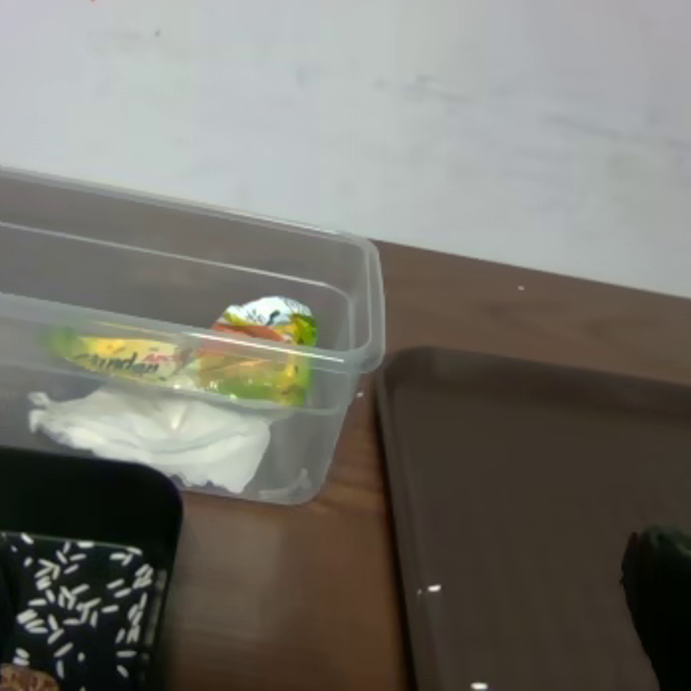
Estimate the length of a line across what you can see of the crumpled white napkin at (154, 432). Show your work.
True size ~ 10.5 cm
Edge pixels: (31, 402), (260, 459)
Size in pixels = sqrt((260 - 31)**2 + (459 - 402)**2) = 236 px
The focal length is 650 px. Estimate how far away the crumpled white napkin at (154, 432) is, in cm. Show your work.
Depth = focal length * true size / size in pixels = 650 * 10.5 / 236 = 28.9 cm
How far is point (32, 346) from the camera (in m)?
0.262
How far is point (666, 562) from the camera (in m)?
0.085
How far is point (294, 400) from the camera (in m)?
0.275
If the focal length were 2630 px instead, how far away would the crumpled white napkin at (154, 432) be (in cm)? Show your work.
Depth = focal length * true size / size in pixels = 2630 * 10.5 / 236 = 117.0 cm
